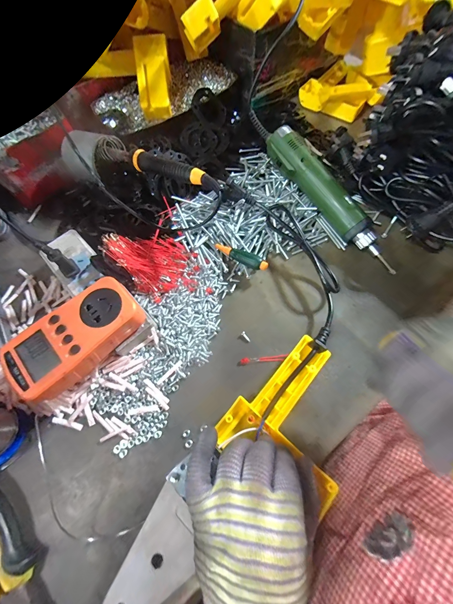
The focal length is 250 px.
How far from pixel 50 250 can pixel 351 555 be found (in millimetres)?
382

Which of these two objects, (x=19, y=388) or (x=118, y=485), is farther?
(x=118, y=485)

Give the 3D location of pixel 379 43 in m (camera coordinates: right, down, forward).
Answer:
(0.241, -0.408, 0.389)

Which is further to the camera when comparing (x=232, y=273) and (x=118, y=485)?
(x=232, y=273)

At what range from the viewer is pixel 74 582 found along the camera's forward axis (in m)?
0.209

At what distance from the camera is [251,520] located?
0.521 ft

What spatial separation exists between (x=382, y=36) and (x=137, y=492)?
0.703 metres

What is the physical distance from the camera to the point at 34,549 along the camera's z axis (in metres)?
0.215

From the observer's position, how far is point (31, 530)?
22.2 cm

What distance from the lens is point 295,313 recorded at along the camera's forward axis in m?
0.309

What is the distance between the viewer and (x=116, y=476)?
24.2 cm

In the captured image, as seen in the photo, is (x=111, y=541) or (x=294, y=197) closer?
(x=111, y=541)

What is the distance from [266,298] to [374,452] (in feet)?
0.662

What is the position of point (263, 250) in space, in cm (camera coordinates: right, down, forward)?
(5.2, -7.2, 34.7)

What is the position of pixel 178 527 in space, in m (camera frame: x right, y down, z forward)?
(-0.039, 0.184, 0.201)

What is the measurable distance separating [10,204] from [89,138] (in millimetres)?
160

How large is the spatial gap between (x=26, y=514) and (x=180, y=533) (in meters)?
0.151

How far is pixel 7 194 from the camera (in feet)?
1.184

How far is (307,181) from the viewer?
0.341 meters

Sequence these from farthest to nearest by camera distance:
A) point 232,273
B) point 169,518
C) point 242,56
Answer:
point 242,56 > point 232,273 > point 169,518

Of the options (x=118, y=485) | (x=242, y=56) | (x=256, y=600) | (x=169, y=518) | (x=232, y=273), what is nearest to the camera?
(x=256, y=600)

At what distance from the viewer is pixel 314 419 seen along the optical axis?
0.258 metres

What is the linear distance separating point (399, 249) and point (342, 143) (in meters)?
0.171
